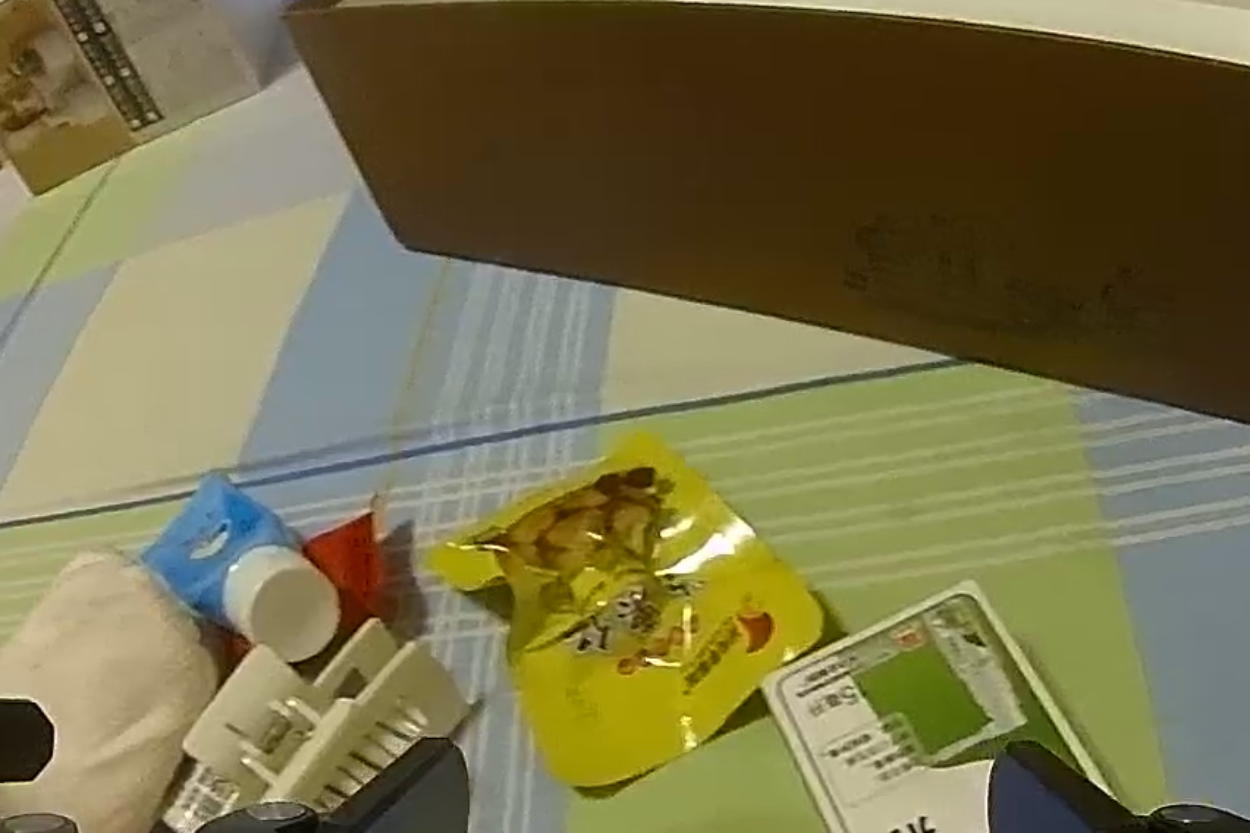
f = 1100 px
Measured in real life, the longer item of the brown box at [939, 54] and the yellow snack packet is the brown box.
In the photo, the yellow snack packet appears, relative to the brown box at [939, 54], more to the left.
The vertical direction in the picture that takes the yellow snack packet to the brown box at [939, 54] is up.
